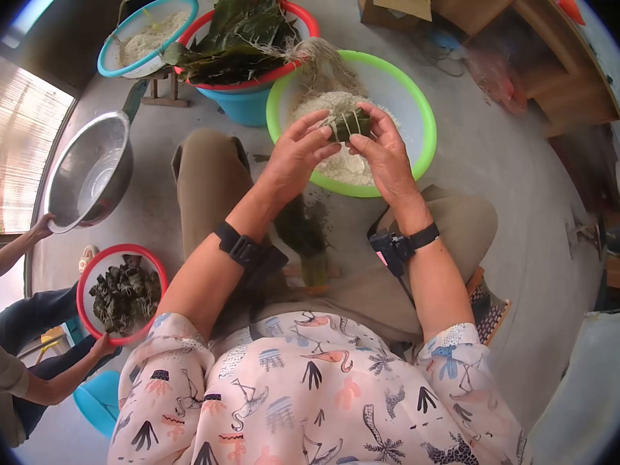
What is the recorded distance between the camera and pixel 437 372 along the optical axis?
0.24 meters

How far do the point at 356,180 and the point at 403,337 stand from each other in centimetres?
35.7

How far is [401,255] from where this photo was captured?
320mm

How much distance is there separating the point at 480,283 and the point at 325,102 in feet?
2.06

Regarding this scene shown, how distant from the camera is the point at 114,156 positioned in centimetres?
65.4

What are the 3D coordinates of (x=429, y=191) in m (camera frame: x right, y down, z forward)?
(0.323, -0.112, 0.578)

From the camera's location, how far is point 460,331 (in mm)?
267

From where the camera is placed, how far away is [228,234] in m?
0.29

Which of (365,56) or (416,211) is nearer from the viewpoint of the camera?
(416,211)

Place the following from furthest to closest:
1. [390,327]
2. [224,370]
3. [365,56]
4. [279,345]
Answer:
[365,56] → [390,327] → [279,345] → [224,370]

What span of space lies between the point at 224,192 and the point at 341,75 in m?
0.44

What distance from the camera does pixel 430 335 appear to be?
31.6cm

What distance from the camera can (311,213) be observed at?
82.9 centimetres

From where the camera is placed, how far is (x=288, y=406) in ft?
0.53

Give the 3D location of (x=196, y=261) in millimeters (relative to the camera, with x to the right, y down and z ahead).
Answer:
(-141, 36, 271)

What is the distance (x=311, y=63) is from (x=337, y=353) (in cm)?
56.3

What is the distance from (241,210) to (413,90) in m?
0.48

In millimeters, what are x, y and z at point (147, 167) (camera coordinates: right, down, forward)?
(-643, -260, 757)

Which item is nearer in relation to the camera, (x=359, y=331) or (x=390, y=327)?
(x=359, y=331)

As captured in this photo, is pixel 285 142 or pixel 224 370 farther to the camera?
pixel 285 142

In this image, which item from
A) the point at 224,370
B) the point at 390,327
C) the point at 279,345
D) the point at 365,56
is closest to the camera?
the point at 224,370

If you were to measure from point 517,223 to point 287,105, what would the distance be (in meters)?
1.32

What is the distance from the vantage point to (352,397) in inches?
7.84
